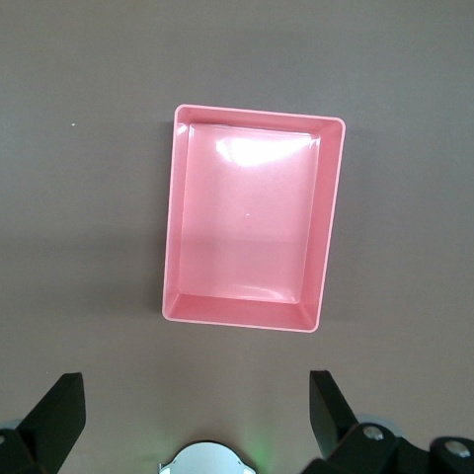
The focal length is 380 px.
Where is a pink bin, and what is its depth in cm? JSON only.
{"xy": [254, 182], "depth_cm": 64.4}
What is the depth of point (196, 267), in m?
0.674
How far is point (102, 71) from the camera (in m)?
0.616
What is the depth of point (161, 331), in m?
0.694
